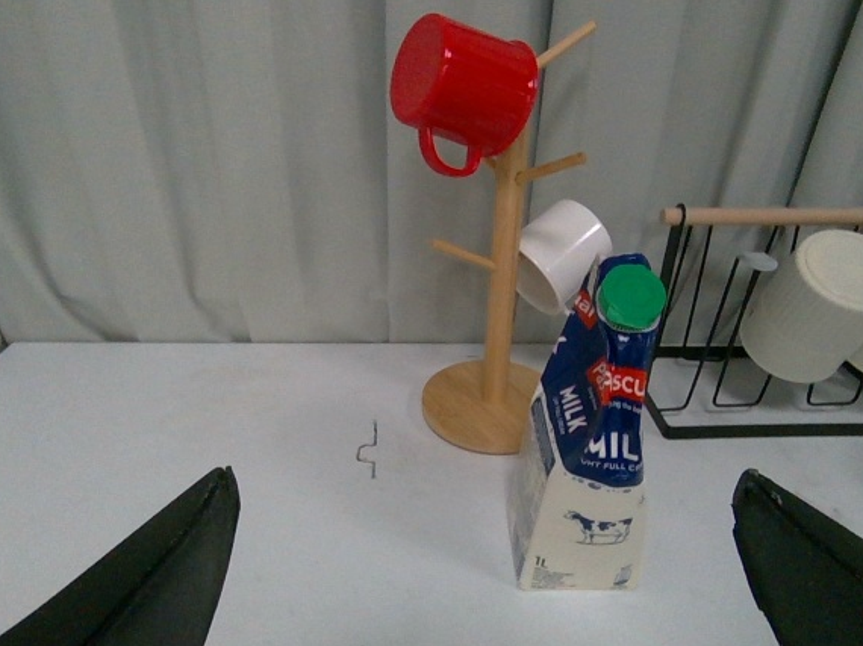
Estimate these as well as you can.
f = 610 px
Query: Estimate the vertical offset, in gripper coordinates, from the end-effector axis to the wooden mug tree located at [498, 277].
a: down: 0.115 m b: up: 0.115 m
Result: a
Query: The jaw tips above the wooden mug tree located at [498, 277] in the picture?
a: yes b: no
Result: b
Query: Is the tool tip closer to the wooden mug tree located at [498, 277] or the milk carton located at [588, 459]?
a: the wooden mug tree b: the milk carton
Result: b
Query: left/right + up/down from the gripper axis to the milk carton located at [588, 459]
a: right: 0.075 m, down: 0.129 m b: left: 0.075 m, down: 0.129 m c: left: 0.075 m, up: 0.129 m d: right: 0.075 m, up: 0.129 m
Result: a
